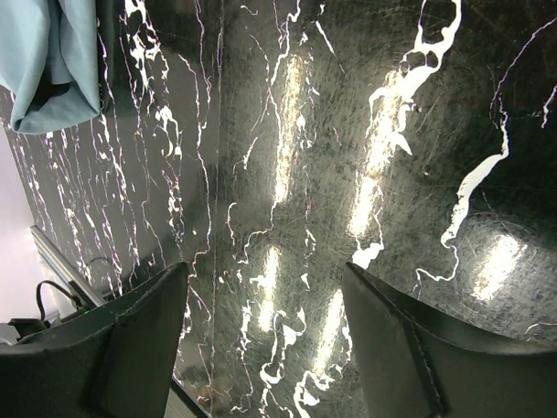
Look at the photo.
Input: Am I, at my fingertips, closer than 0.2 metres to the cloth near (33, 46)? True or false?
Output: false
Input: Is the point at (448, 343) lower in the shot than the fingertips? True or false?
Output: true
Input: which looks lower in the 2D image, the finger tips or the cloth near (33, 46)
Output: the finger tips
